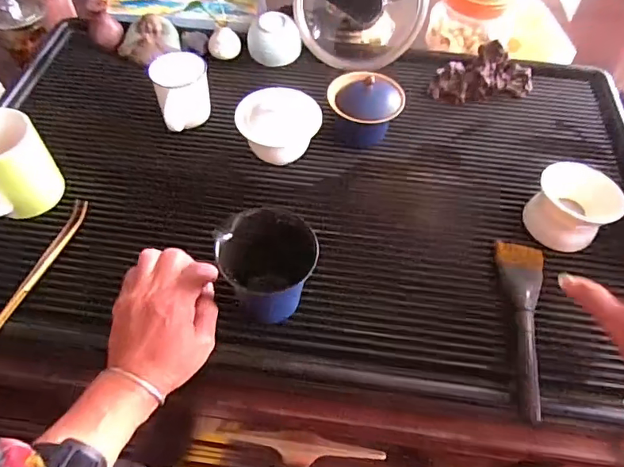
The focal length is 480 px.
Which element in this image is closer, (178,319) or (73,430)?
(73,430)

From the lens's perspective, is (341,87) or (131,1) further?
(131,1)

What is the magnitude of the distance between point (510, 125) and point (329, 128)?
23.4 cm

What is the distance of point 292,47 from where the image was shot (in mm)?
659

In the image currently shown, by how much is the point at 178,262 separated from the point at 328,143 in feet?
0.93

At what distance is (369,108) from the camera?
1.817 feet

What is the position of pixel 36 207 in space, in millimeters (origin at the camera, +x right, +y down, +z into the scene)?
(-291, -28, 498)

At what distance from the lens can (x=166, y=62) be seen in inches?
21.13

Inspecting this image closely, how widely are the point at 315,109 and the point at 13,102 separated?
1.268ft

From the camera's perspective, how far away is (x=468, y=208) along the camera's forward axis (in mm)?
635

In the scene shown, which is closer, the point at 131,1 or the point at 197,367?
the point at 197,367

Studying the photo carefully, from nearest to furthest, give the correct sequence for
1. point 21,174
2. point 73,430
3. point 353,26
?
point 73,430 → point 21,174 → point 353,26

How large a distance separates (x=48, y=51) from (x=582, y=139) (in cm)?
71.8

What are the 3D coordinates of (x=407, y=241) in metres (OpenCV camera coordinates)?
(0.130, 0.011, 0.659)

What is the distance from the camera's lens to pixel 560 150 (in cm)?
62.4

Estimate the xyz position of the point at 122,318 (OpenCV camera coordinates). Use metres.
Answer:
(-0.157, 0.070, 0.395)

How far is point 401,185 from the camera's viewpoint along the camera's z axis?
63.7cm

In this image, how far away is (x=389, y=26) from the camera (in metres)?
0.80

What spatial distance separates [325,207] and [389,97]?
17.3 centimetres

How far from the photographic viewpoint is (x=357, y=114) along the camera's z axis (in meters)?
0.55

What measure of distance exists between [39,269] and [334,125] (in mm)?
376

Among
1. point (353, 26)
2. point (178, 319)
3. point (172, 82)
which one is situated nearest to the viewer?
point (178, 319)

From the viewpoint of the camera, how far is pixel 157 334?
1.266 feet
